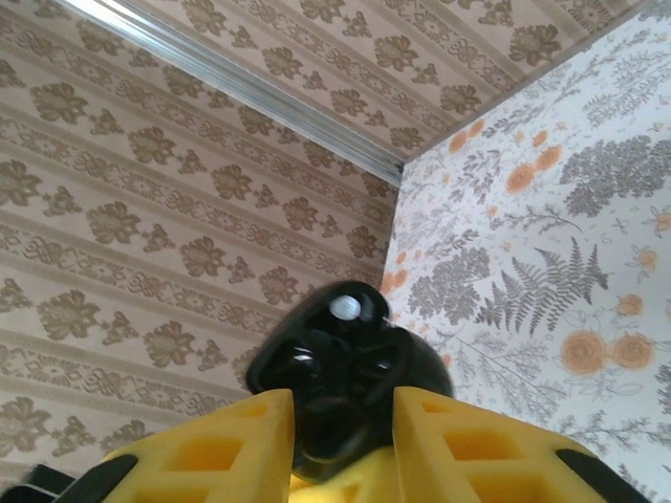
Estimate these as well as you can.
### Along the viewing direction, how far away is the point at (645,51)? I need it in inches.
Around 16.9 inches.

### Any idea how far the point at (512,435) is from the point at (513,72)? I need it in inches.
Looks like 26.2 inches.

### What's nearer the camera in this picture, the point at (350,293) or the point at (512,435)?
Closer: the point at (512,435)

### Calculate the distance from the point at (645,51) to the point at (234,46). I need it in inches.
Just about 22.9 inches.

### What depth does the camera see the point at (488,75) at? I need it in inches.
Approximately 24.8 inches.

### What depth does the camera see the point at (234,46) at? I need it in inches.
It's 27.2 inches away.

